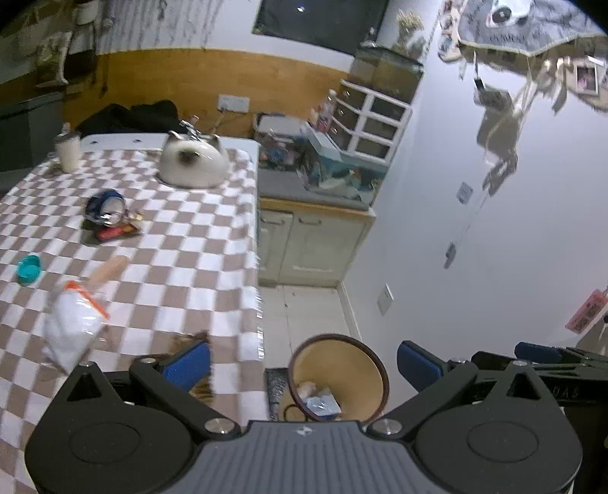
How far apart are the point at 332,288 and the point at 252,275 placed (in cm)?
118.5

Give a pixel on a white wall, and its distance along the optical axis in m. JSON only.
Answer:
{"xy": [493, 247], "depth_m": 0.611}

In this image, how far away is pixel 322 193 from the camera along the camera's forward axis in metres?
1.20

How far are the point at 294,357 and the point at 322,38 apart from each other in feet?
5.18

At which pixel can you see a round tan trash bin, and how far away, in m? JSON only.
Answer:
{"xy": [361, 367], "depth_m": 0.714}

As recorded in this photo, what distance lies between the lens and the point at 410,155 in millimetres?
982

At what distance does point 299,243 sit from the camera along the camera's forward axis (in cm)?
131.5

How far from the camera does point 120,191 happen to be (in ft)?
1.72

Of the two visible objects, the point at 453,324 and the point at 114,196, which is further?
the point at 453,324

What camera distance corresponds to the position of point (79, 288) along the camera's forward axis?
0.887 ft

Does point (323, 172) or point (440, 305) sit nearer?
point (440, 305)

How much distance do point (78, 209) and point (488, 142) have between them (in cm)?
102.1

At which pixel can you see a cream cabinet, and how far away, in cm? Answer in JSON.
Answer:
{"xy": [311, 247], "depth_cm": 134.5}

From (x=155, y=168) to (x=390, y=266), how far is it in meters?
0.91

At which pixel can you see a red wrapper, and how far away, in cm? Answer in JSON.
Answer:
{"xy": [116, 232], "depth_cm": 41.3}

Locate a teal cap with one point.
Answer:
(29,268)

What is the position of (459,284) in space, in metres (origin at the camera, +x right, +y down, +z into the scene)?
(0.448, 0.020, 0.730)

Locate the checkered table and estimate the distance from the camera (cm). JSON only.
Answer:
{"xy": [182, 274], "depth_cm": 40.4}

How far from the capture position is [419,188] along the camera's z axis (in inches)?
36.82

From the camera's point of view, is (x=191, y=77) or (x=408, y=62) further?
(x=191, y=77)

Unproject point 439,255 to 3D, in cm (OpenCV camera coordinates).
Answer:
(42.9, -6.9, 82.4)

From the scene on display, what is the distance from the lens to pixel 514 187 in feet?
1.76

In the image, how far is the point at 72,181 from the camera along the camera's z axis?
517 mm
